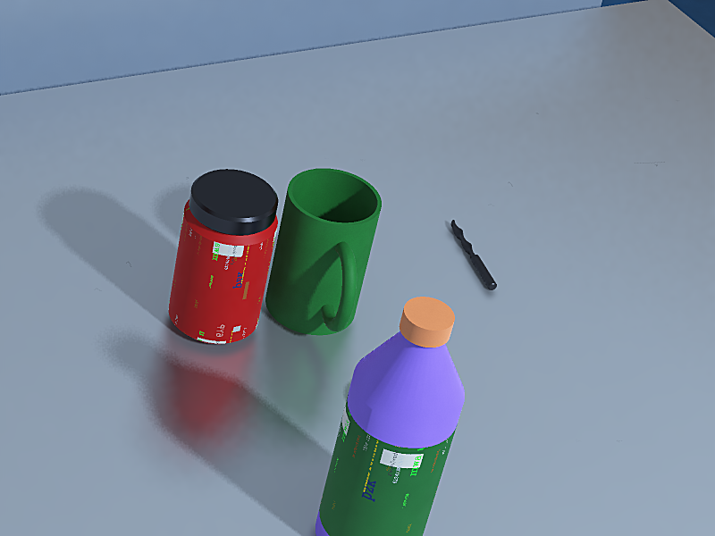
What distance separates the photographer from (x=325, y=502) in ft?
3.47

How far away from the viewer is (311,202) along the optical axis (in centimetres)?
123.5

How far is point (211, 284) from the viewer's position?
3.817ft

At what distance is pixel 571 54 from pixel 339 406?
1.933 feet

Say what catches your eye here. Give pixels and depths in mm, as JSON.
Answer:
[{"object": "bottle", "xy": [395, 431], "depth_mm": 987}, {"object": "jar", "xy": [223, 256], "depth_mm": 1148}]

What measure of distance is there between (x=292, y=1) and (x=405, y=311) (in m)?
0.72

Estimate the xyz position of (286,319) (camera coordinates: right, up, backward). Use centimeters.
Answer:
(-5.1, -3.7, -123.0)

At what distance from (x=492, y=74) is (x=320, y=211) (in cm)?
39.2

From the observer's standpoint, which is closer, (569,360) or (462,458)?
(462,458)

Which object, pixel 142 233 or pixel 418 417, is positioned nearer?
pixel 418 417

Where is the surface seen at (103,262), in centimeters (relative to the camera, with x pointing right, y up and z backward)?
(-18.7, 0.4, -125.2)

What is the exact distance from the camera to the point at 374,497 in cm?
102.0

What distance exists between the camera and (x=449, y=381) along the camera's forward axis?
3.249 feet

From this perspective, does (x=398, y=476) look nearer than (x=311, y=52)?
Yes

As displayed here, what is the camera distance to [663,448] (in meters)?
1.21

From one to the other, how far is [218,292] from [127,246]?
0.13 meters

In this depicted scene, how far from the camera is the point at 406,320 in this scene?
97.0 cm

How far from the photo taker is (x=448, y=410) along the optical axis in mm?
991
